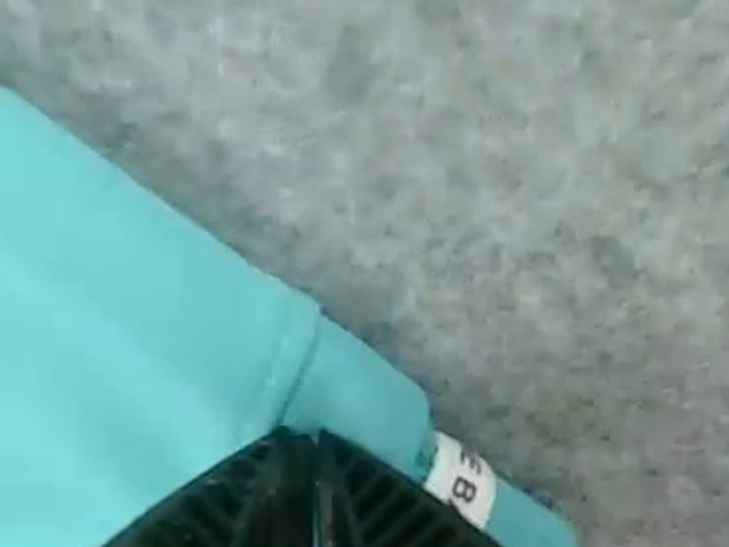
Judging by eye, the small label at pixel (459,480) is 12.4 centimeters from the camera.
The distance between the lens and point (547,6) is 10.5 centimeters.
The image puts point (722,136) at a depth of 11.0 centimeters.
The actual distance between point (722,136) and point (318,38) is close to 4.9 centimeters.
